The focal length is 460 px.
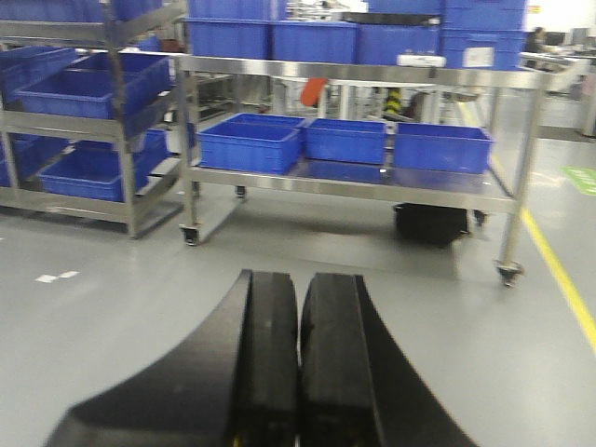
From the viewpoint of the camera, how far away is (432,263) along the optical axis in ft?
6.992

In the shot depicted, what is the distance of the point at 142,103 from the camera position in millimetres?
2258

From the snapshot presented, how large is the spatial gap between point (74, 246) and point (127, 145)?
1.851 feet

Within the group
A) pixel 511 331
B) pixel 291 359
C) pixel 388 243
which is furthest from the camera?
pixel 388 243

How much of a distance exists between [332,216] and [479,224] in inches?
31.27

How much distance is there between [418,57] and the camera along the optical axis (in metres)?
1.838

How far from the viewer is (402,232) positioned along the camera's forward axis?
2.405 metres

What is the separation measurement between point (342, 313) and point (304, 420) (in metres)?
0.025

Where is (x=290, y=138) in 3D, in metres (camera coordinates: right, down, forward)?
(0.012, -0.302, 2.140)

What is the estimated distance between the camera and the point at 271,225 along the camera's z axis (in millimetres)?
2497

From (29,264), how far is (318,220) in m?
1.419

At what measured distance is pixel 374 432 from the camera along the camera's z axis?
0.066 m

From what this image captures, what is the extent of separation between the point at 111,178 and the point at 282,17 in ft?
3.924

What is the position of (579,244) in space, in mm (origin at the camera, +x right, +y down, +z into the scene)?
(1487, 210, 2368)

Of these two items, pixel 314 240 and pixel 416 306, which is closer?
pixel 416 306

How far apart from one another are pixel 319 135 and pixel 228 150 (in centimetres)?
48.6

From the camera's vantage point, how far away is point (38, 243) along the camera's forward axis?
7.311 feet

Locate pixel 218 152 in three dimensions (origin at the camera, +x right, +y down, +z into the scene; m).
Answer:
(-0.317, -0.234, 2.111)

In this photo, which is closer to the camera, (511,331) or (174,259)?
(511,331)

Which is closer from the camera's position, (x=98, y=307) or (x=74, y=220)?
(x=98, y=307)

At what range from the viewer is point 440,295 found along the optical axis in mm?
1866

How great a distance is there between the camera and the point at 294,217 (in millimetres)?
2616

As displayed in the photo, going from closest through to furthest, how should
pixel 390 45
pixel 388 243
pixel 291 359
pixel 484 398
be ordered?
pixel 291 359, pixel 484 398, pixel 390 45, pixel 388 243
